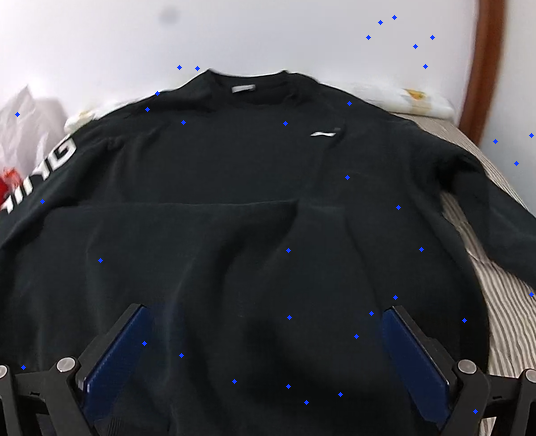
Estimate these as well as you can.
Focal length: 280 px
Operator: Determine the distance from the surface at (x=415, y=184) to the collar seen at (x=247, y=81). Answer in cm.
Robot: 37.1
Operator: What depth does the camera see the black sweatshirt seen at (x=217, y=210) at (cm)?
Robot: 26.0
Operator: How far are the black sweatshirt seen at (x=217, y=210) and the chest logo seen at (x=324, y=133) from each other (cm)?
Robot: 24.5
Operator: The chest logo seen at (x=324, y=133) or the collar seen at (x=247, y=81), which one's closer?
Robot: chest logo
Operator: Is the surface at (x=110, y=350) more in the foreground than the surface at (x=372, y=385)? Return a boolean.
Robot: True
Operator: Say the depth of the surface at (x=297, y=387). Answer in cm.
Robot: 15.4
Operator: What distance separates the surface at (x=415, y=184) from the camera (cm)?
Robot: 31.0
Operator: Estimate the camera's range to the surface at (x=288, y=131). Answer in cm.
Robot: 43.6
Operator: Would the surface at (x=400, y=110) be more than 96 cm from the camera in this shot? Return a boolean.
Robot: False
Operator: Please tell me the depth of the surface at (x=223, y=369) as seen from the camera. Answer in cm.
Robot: 16.1
